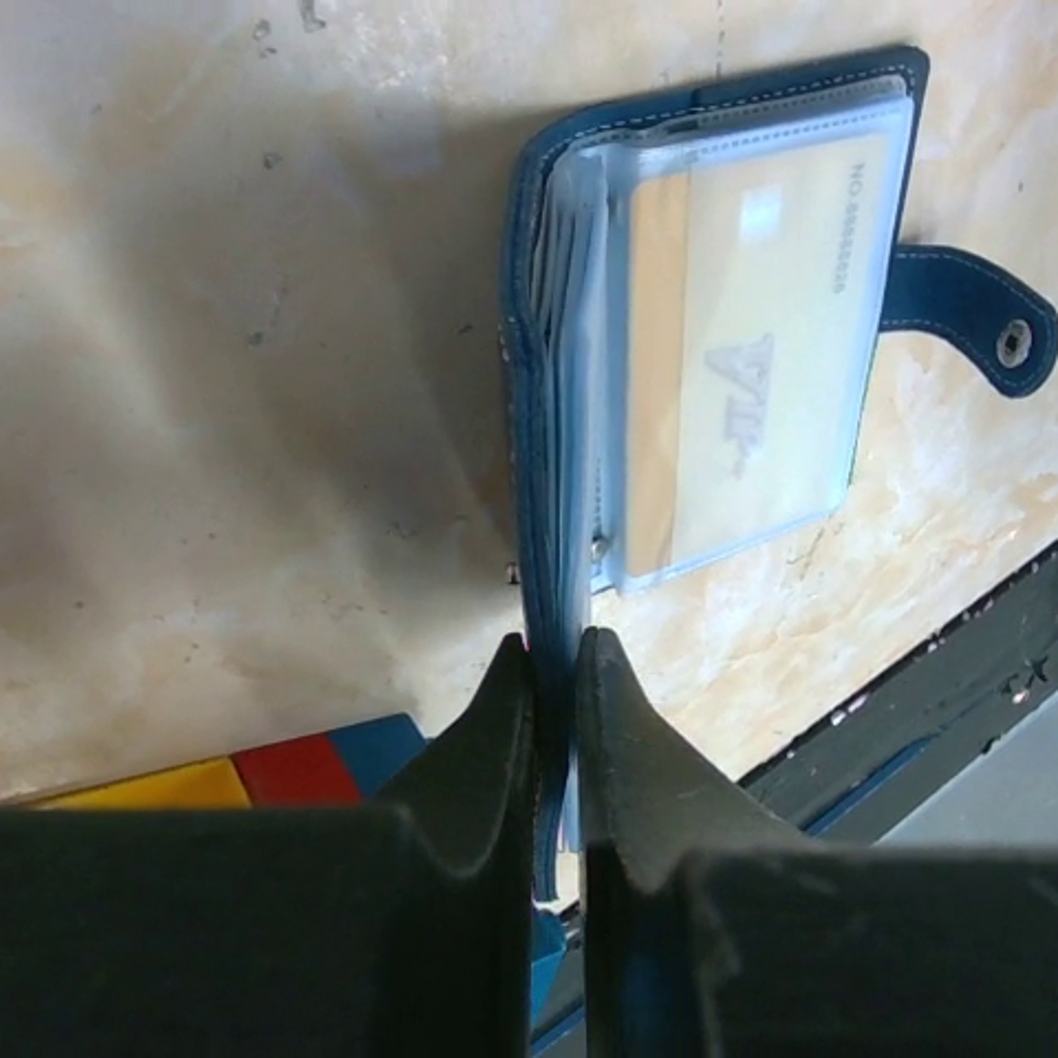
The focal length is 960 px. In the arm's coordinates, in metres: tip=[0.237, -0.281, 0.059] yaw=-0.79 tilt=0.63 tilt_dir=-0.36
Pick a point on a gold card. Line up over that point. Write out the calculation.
Gold card: at (759, 232)
Going straight down, the gripper lands at: (429, 511)
Error right in the picture ≈ 0.061 m
Error up in the picture ≈ 0.047 m
Picture right, in the arm's axes = (cos(yaw), sin(yaw)) = (cos(-0.79), sin(-0.79)) = (0.704, -0.710)
Picture up, in the arm's axes = (-sin(yaw), cos(yaw)) = (0.710, 0.704)
Move = error right · picture right + error up · picture up = 0.061 · (0.704, -0.710) + 0.047 · (0.710, 0.704) = (0.076, -0.010) m
Target = tip + move = (0.237, -0.281) + (0.076, -0.010) = (0.313, -0.291) m
Length of the move = √(0.076² + (-0.010)²) = 0.077 m
Already lined up (within 0.02 m)? 0.077 ≥ 0.02, so no
